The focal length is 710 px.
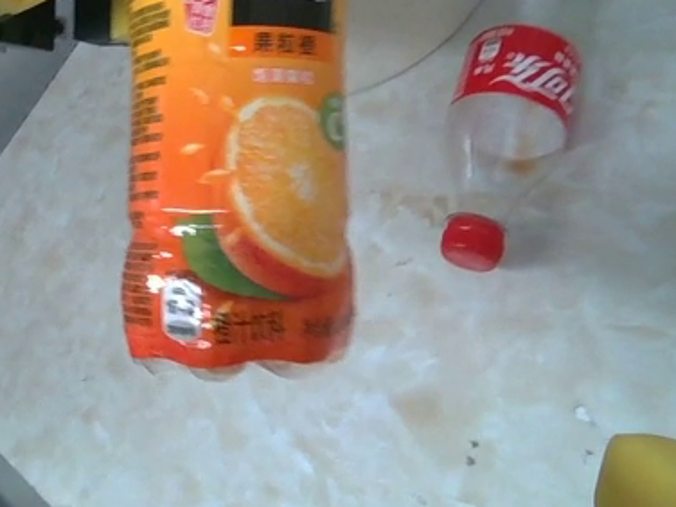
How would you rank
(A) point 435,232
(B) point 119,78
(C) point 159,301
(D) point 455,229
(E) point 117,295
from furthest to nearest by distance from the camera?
1. (B) point 119,78
2. (E) point 117,295
3. (A) point 435,232
4. (D) point 455,229
5. (C) point 159,301

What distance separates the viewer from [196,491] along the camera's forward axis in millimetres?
410

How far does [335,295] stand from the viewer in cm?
18.2

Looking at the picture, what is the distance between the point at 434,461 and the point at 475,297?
0.286ft

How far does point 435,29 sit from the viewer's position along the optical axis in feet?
1.542

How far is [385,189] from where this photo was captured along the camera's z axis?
0.449 meters

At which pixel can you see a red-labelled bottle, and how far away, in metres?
(513,97), 0.364 metres

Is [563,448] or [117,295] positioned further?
[117,295]

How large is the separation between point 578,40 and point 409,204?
141mm

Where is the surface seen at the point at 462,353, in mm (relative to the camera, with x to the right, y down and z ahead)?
(63, 50, 378)

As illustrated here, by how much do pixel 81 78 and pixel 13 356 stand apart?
1.004 feet

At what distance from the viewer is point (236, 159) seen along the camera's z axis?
0.171 m

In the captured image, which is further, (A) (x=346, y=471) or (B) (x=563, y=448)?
(A) (x=346, y=471)

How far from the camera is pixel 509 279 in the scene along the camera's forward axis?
1.266 feet

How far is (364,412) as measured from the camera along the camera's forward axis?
1.271ft

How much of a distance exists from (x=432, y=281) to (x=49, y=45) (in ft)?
0.804

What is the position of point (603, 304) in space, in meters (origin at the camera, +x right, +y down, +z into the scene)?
(0.125, 0.024, 0.358)

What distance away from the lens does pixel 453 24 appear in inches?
18.70
